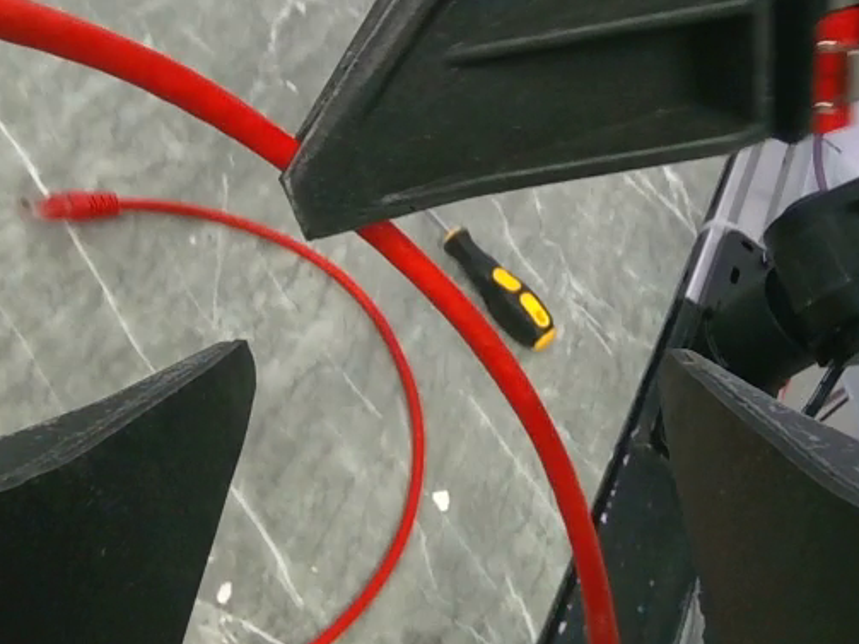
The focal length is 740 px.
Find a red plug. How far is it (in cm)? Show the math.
Pixel: (70, 205)
Opposite edges: (33, 205), (120, 205)
Apparent span = 120 - 33 = 87 px
Actual span: about 4.0 cm
Depth = focal length * actual span / apparent span = 740 * 4.0 / 87 = 34.0 cm
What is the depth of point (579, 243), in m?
0.486
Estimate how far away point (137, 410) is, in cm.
10.3
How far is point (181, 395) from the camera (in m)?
0.116
